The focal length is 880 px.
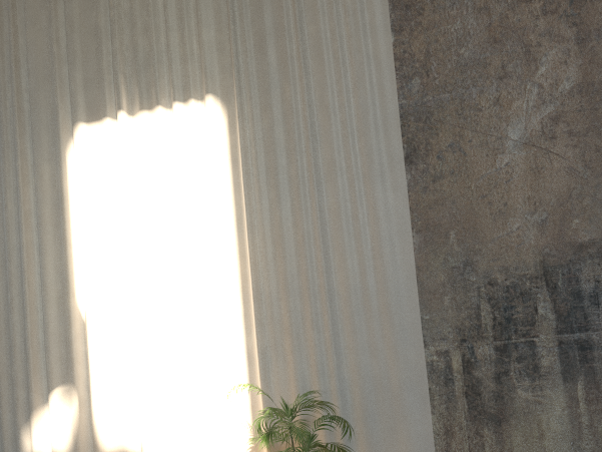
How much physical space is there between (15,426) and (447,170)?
539 cm

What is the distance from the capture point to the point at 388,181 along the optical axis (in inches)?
337

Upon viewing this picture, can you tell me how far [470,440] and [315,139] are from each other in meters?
3.24

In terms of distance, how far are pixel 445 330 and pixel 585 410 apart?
1405mm

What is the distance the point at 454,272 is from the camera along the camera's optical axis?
8391 mm

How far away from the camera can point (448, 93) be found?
8656mm

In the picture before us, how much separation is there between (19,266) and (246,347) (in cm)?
292

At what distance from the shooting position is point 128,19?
9.74 meters

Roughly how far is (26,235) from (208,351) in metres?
2.61

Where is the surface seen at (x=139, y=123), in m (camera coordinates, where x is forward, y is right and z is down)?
(9.49, -1.73, -1.09)

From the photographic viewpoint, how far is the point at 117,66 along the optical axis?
377 inches

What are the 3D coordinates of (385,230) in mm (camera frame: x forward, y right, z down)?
(8471, 790, 46)

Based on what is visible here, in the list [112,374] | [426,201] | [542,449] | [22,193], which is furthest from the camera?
[22,193]

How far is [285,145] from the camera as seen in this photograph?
8.95 meters

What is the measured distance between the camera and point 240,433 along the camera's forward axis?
8603mm

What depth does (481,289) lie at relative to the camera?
27.2 ft

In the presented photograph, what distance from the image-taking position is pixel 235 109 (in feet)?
30.1

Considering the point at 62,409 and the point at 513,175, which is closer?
the point at 513,175

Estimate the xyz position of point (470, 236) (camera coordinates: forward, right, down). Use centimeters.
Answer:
(839, 157, 10)

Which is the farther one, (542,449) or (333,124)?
(333,124)

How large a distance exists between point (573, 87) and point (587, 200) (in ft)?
3.40

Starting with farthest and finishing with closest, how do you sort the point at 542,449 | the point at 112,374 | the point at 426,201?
the point at 112,374 > the point at 426,201 > the point at 542,449

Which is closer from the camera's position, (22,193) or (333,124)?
(333,124)
